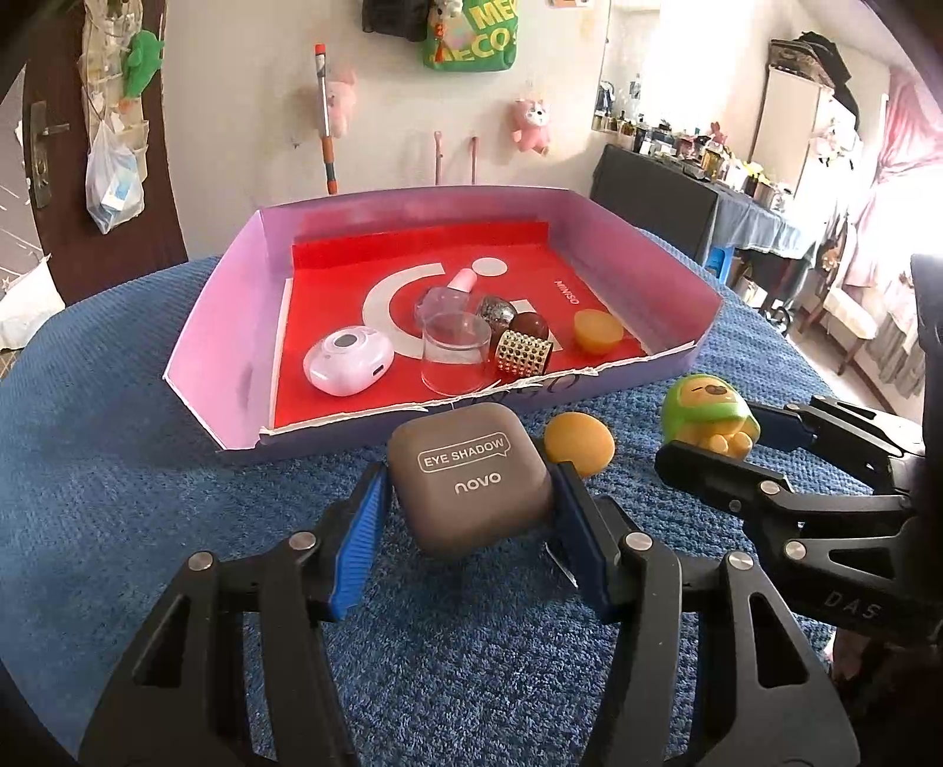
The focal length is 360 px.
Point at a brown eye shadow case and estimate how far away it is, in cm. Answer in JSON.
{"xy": [468, 475], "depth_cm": 10.7}
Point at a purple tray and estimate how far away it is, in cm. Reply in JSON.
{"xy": [218, 342], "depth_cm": 16.8}
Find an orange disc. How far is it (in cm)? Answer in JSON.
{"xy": [598, 331], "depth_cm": 23.5}
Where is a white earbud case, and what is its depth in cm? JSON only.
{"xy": [348, 360], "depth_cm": 18.7}
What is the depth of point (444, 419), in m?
0.121
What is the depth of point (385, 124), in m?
1.049
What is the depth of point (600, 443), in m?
0.170
